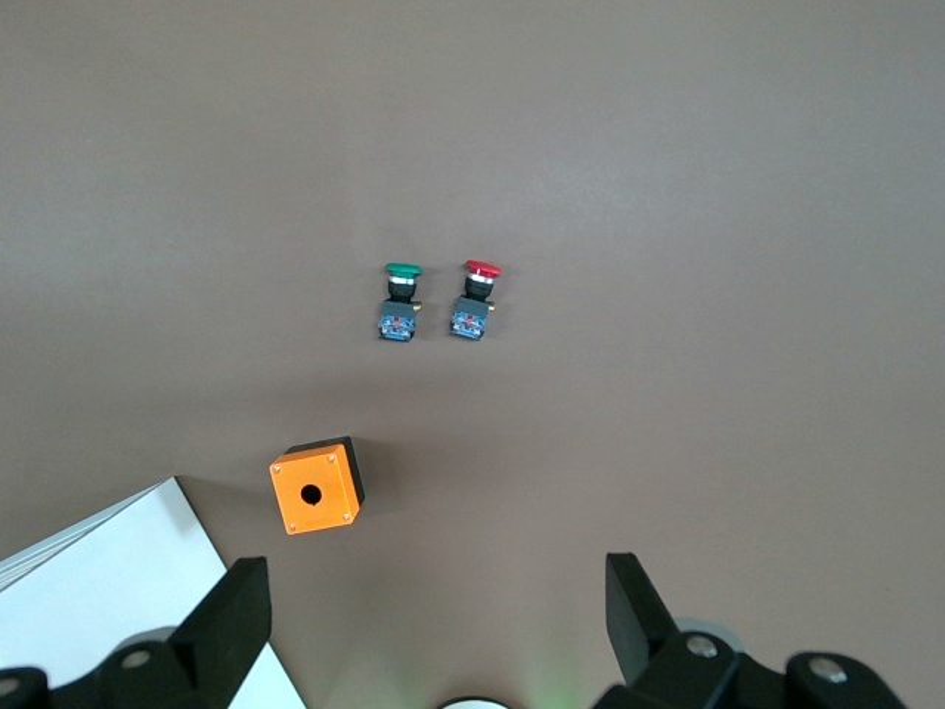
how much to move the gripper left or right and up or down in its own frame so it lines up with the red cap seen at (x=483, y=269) 2.3 cm right / 9.9 cm up
